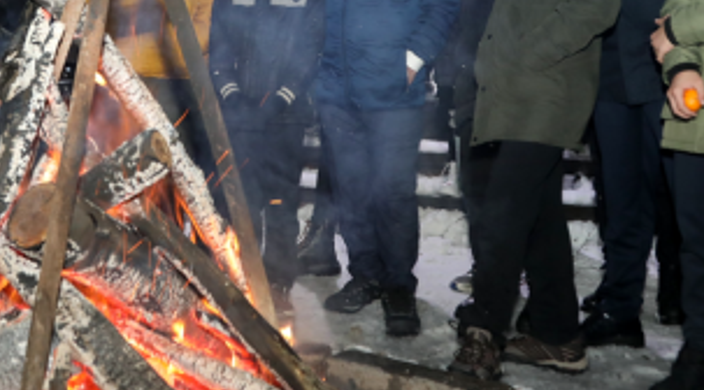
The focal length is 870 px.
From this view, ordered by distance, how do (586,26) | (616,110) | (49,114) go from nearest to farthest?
(49,114)
(586,26)
(616,110)

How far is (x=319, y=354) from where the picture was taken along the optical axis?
3.76 metres

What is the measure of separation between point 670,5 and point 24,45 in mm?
2941

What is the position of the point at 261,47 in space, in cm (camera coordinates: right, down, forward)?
(-57, -93, 540)

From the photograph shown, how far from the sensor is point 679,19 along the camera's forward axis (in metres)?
3.86

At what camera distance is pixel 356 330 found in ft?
15.7

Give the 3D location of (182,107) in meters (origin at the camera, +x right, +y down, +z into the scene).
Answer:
(-1.02, -0.52, 5.11)

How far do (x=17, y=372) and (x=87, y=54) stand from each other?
884 millimetres

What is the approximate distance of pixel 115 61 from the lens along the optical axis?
254 cm

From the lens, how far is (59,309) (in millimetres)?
2176

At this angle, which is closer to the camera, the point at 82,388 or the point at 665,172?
the point at 82,388

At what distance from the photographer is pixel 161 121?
261 cm

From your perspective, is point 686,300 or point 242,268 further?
point 686,300

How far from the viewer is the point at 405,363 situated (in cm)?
377

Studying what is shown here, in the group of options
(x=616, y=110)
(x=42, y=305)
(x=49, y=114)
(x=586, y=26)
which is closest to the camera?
(x=42, y=305)

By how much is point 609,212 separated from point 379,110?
129 cm

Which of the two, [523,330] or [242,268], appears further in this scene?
[523,330]

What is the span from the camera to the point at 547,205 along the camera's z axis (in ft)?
14.0

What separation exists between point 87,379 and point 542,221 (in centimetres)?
249

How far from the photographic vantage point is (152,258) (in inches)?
94.4

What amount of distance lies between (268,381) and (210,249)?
1.62 ft

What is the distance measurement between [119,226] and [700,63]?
2.67 m

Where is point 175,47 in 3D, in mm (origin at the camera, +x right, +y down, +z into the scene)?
(-1028, -861, 4937)
